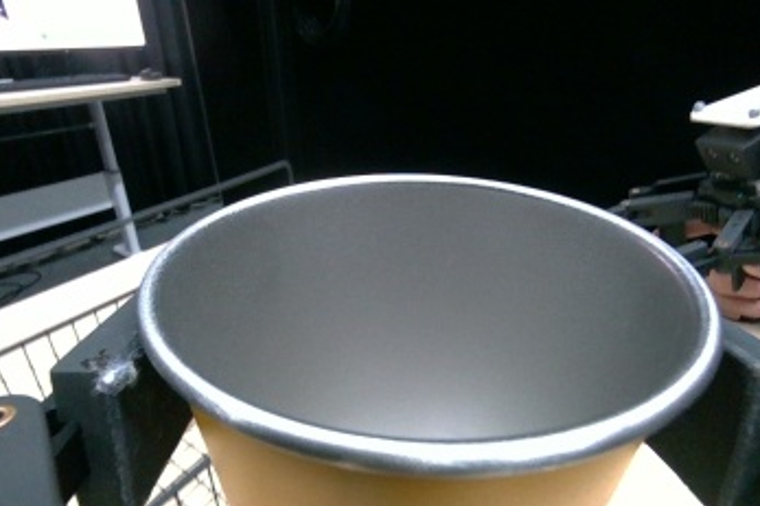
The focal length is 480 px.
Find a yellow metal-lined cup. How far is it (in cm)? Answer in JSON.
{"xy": [432, 338], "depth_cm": 10.8}
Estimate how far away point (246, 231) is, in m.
0.08
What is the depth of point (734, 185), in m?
0.33
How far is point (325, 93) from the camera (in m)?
1.59
